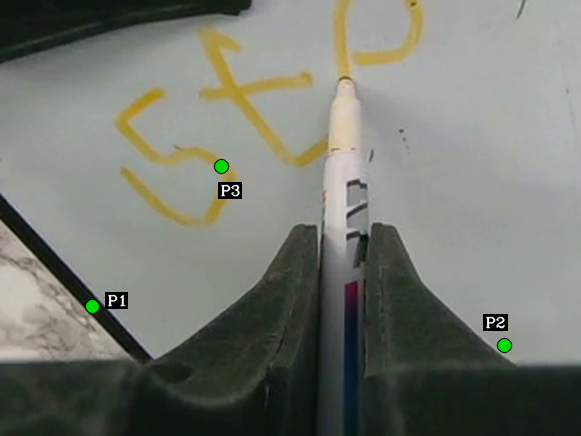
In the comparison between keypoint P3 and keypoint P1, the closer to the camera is keypoint P3.
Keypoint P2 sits 23.4 centimeters from the camera.
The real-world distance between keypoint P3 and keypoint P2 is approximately 11.5 centimeters.
